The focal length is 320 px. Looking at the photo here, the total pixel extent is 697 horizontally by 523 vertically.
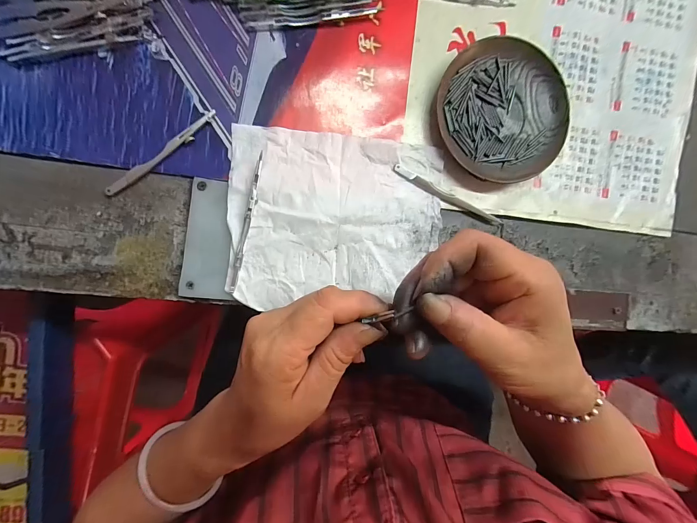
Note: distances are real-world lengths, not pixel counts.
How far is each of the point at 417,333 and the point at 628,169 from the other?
29.3 cm

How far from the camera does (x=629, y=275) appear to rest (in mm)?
313

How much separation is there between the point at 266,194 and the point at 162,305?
403 mm

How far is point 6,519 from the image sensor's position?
0.414 meters

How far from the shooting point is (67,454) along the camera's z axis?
1.317 feet

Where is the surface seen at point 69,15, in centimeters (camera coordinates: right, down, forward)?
(-20.0, -17.7, 22.9)

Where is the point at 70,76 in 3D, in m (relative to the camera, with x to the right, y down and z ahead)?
(-0.209, -0.139, 0.239)

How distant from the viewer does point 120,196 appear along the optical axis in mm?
248

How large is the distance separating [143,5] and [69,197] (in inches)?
6.06

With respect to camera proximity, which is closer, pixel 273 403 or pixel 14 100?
pixel 273 403

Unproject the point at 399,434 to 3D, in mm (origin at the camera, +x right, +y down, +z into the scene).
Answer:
(46, 157, 289)

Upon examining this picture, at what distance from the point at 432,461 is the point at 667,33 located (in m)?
0.448

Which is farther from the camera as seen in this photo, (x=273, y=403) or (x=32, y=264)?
(x=32, y=264)

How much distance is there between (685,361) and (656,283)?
1.268 ft

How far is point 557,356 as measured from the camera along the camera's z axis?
0.165 metres

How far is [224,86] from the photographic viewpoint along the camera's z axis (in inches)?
9.96

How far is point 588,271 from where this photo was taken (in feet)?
1.004

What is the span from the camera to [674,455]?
0.961 m

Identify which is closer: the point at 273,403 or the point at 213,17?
the point at 273,403

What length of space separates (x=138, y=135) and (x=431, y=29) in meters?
0.256

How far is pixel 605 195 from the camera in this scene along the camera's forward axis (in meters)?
0.301
